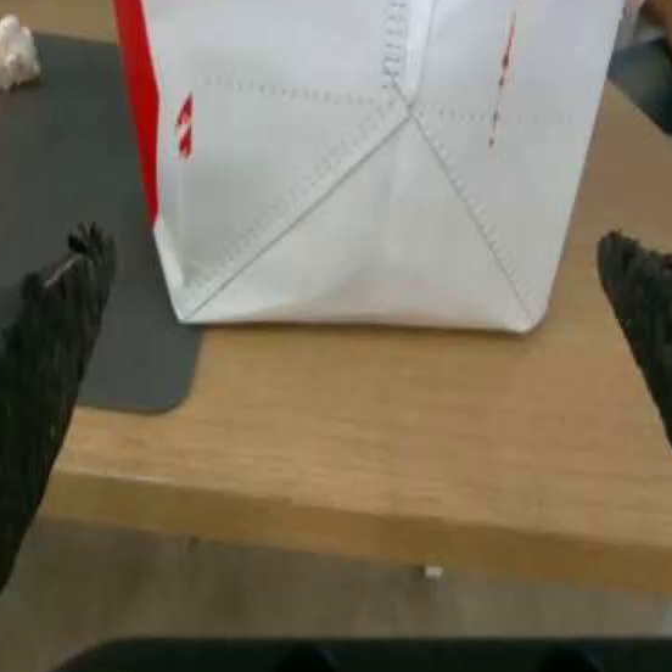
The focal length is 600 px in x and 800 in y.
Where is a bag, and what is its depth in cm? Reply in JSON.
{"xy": [359, 56], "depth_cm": 26.3}
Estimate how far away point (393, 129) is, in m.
0.274
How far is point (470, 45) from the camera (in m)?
0.266
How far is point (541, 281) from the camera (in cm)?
31.6
